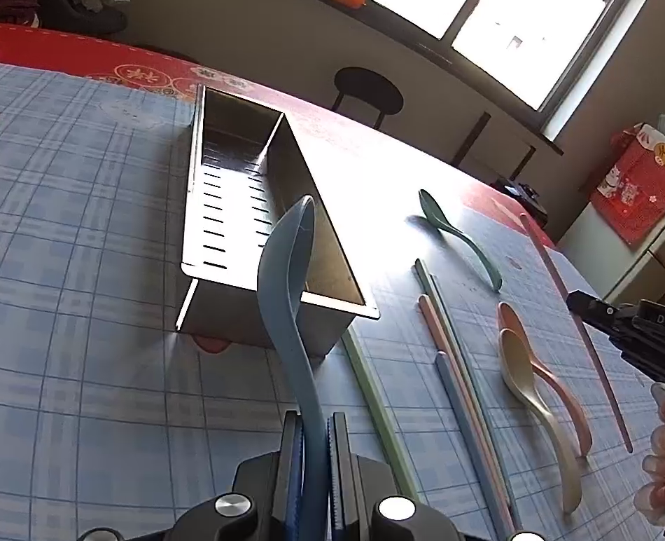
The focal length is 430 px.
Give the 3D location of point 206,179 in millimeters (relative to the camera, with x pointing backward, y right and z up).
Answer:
(-313, -94, 70)

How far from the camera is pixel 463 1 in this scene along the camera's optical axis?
1.405 meters

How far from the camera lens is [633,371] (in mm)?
518

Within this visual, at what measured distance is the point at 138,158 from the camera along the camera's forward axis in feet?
0.951

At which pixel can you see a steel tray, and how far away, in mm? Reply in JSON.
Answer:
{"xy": [245, 211], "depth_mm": 303}

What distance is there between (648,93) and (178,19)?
217.1 cm

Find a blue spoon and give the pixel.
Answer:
(287,294)

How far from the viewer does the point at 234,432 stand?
16.4cm

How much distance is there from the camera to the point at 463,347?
297 mm

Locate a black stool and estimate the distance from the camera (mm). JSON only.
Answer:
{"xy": [370, 93], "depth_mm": 1340}

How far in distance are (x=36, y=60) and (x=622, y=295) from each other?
2143 mm

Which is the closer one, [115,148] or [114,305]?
[114,305]

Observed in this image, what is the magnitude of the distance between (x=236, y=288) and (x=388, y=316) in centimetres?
14.2

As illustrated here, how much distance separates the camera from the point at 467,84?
1504 millimetres

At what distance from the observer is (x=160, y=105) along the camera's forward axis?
1.278 feet

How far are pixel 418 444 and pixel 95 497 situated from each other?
157mm

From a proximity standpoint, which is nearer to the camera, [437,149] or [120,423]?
[120,423]

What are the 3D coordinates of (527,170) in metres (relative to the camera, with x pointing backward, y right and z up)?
(-1.857, 0.918, 0.485)

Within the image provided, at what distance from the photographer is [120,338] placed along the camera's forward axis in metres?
0.169

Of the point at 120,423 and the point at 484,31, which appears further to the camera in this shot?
the point at 484,31
